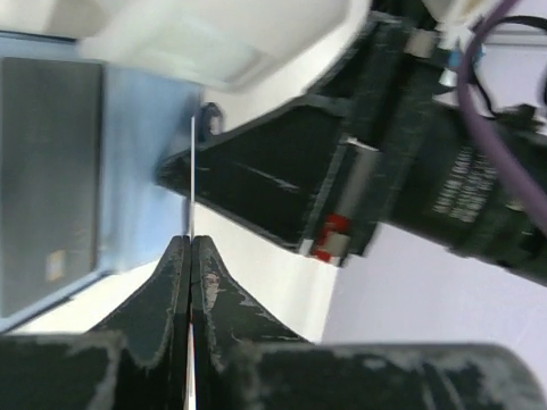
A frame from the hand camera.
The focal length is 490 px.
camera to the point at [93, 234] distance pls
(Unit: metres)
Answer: 0.200 m
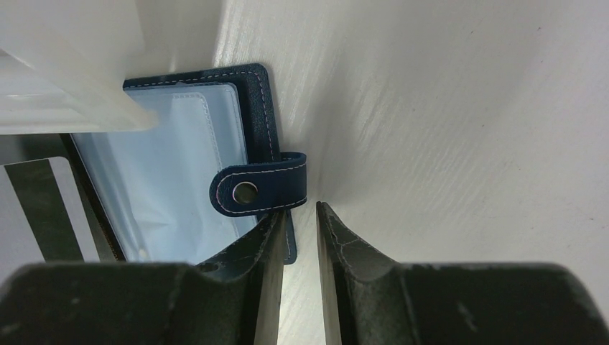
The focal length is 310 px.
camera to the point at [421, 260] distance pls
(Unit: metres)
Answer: 0.171 m
